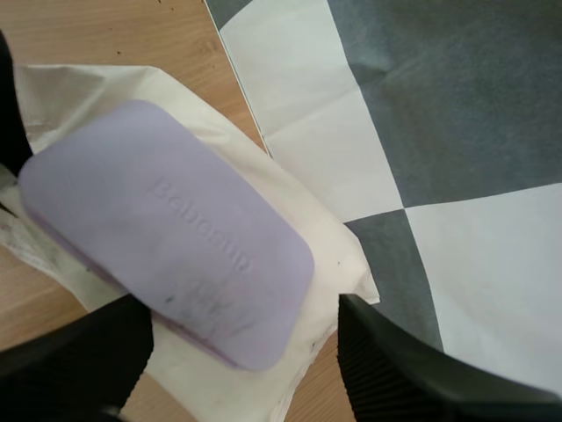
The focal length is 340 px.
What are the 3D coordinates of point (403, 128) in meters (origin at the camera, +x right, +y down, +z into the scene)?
(0.066, -0.047, 0.185)

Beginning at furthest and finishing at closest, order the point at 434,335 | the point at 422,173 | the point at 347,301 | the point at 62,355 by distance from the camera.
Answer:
the point at 434,335 → the point at 422,173 → the point at 347,301 → the point at 62,355

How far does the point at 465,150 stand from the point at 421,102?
33 millimetres

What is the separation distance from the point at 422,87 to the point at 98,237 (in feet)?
0.522

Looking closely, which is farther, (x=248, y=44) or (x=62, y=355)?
(x=248, y=44)

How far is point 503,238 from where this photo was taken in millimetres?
159

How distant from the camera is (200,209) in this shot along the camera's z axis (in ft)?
0.440

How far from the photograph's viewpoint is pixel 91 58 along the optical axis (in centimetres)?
19.5

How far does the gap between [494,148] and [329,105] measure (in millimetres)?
98

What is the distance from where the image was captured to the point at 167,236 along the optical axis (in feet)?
0.414

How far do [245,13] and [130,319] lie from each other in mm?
203

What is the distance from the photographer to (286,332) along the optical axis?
15.3cm

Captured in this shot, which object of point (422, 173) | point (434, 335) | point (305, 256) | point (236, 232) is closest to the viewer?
point (236, 232)

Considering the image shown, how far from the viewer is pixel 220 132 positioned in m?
0.148

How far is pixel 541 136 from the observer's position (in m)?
0.134

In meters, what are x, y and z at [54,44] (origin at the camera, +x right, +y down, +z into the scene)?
(-0.127, -0.094, 0.187)

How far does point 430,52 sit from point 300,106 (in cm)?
8.6

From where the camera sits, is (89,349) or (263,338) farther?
(263,338)

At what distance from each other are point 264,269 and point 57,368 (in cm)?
8.8

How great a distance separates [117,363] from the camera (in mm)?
95

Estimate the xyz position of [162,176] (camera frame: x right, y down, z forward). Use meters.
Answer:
(-0.045, -0.014, 0.127)

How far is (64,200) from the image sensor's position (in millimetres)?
109
